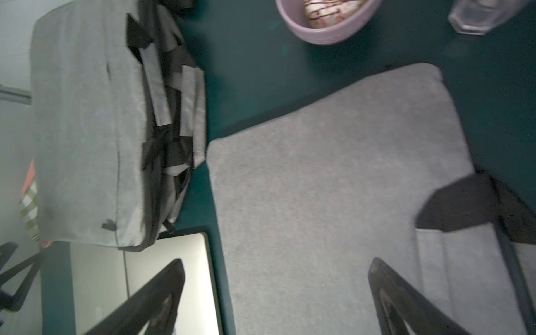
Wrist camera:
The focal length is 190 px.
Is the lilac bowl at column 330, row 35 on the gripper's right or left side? Right.
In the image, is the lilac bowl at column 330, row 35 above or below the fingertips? The lilac bowl at column 330, row 35 appears above the fingertips in the image.
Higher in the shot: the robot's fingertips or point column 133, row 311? The robot's fingertips are higher in the shot.
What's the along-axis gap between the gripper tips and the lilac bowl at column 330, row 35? 0.176 meters along the approach axis.
